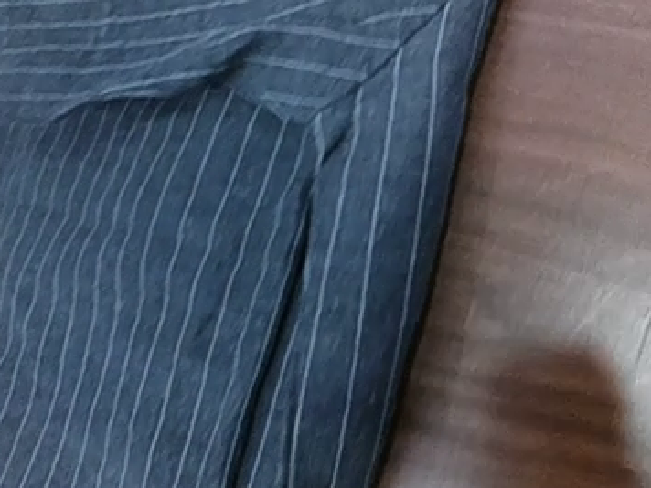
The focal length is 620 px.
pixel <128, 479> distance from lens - 0.191 meters.
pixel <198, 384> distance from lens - 0.189 meters.
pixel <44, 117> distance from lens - 0.257 meters.
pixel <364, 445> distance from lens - 0.163 meters.
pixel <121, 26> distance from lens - 0.243 meters.
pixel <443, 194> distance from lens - 0.171 meters.
